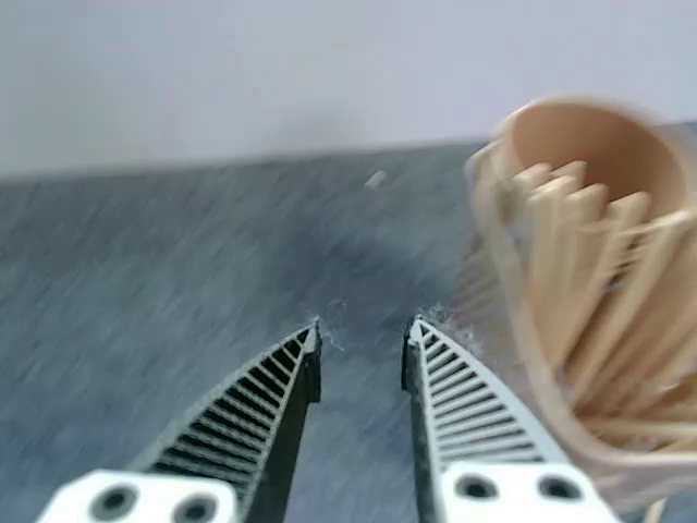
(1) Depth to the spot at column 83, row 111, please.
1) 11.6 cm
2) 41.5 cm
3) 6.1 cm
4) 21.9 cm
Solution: 2)
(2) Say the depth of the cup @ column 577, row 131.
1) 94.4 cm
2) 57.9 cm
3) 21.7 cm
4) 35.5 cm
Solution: 3)
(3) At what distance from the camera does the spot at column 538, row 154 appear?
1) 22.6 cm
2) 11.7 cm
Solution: 1)
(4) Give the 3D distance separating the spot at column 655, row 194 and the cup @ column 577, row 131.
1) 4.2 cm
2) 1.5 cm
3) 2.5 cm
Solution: 1)
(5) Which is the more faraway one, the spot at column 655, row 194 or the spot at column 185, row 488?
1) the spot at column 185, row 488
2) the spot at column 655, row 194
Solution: 2)
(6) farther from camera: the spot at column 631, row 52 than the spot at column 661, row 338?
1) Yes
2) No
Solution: 1)
